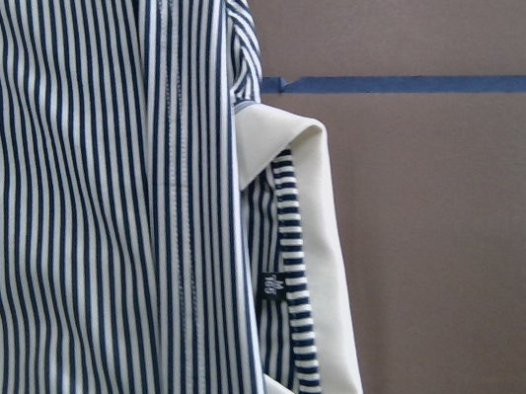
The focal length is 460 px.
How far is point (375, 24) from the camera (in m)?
0.27
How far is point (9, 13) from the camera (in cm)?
26.0
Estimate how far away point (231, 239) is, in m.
0.23
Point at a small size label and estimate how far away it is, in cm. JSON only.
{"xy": [270, 280], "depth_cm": 23.5}
